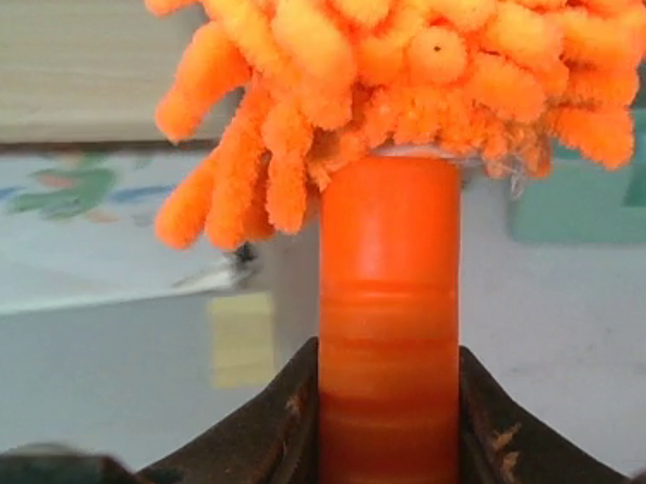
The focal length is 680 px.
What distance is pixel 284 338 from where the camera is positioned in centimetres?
52.6

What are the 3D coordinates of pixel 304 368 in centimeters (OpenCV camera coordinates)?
(-0.3, 2.3, 12.4)

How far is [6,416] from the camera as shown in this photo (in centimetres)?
52.0

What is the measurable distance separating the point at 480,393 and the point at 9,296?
0.366 metres

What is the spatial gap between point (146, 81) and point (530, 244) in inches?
13.72

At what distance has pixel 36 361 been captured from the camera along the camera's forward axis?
547 millimetres

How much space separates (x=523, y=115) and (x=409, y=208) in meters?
0.022

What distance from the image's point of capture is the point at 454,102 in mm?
102

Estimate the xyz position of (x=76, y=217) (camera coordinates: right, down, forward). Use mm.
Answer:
(-150, -15, 439)

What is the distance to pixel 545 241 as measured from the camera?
55.5cm

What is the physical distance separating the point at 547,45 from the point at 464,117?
0.016m

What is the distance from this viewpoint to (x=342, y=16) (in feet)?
0.327

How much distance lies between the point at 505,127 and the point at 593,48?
17 millimetres

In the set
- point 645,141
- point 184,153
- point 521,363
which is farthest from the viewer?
point 645,141

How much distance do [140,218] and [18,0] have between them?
13.3 cm

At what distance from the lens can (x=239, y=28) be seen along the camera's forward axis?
4.22 inches

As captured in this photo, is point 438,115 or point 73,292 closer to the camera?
point 438,115

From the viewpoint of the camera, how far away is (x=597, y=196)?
508 mm

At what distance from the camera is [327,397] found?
10.9 cm

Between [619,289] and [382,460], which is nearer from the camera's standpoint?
[382,460]

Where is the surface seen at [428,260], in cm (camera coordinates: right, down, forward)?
(1.7, 0.3, 10.7)

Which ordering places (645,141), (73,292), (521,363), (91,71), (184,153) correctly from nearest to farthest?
(91,71) < (73,292) < (184,153) < (521,363) < (645,141)

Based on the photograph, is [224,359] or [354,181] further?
[224,359]
